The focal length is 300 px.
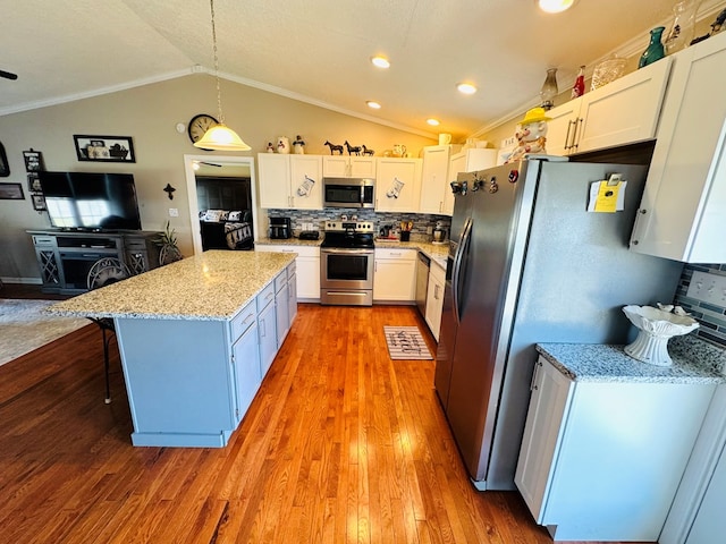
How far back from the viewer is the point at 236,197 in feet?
25.8

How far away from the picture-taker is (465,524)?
146cm

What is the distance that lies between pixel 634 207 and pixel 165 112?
531 centimetres

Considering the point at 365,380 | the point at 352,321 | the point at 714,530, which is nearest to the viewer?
the point at 714,530

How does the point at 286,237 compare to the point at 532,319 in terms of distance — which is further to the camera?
the point at 286,237

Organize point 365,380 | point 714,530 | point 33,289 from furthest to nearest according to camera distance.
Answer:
1. point 33,289
2. point 365,380
3. point 714,530

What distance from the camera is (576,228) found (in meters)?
1.31

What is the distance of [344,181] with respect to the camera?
4109mm

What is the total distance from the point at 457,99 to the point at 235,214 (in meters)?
6.16

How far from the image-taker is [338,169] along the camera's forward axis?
4141 millimetres

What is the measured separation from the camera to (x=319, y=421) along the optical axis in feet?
6.84

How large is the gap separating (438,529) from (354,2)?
291 centimetres

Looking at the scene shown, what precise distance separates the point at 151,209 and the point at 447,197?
433 centimetres

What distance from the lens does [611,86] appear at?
4.63ft

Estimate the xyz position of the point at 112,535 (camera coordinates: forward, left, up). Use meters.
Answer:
(1.34, 1.12, -1.18)

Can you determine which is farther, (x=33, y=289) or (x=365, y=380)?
(x=33, y=289)

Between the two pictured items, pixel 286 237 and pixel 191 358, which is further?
pixel 286 237

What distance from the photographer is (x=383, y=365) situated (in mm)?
2818

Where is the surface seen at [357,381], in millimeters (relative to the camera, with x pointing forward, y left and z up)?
(2553, 43, -932)

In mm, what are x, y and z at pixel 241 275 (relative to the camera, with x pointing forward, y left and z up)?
(2281, 928, -30)

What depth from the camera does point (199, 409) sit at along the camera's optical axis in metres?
1.79

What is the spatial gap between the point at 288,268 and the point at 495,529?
8.11ft

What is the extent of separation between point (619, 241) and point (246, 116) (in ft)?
14.8
